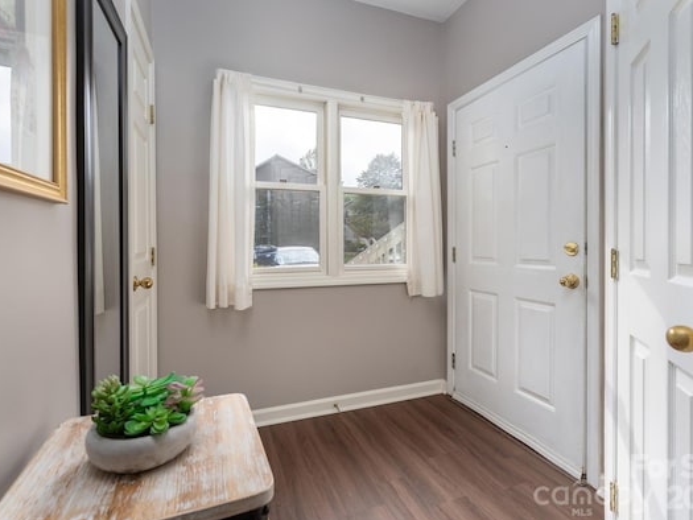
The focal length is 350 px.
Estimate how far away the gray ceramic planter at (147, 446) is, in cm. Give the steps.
Edges: (85, 450), (194, 437)
Real span ≈ 17.8 cm
Span in the image = sqrt((194 - 85)^2 + (450 - 437)^2) = 110 px
Depth = focal length * real span / span in the image = 350 * 17.8 / 110 = 56.6 cm
